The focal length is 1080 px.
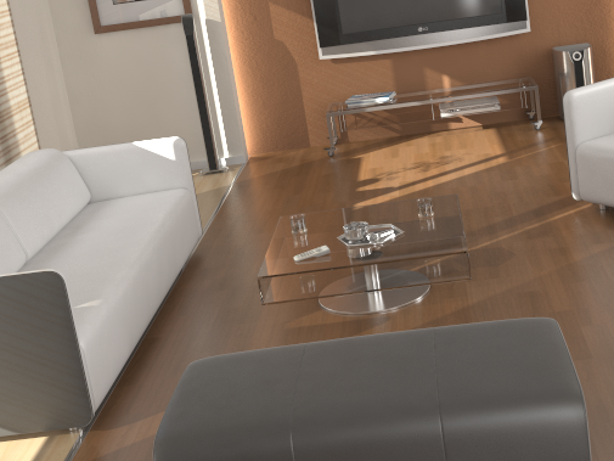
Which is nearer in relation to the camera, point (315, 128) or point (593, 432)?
point (593, 432)

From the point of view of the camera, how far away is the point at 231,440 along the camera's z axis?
3.22 metres

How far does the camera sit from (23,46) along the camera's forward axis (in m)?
7.38

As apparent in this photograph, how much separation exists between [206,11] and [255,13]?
415 millimetres

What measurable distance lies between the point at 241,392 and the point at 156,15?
197 inches

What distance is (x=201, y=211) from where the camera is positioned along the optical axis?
23.0 ft

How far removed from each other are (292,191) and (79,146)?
2.01 meters

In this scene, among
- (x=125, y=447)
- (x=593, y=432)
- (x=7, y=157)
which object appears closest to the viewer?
(x=593, y=432)

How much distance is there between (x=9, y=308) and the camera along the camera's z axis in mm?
3965

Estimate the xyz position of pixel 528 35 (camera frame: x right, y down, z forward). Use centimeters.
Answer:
(166, -146, 796)

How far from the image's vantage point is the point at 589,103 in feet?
18.5

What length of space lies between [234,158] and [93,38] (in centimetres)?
136

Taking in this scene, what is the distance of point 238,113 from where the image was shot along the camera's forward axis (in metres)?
8.16

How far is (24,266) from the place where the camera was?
5.08 m

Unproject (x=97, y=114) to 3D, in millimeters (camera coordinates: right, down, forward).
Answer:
(-1558, -868, 8166)

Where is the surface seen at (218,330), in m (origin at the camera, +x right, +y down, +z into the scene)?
(-0.40, 0.45, 4.94)

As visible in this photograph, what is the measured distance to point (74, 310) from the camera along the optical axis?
432 cm

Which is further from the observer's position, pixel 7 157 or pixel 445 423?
pixel 7 157

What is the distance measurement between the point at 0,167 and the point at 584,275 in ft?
12.1

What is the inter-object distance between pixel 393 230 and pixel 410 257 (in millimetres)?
374

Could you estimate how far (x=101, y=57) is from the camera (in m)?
8.03

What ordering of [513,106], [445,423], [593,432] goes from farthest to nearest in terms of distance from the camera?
[513,106], [593,432], [445,423]

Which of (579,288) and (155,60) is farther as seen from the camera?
(155,60)
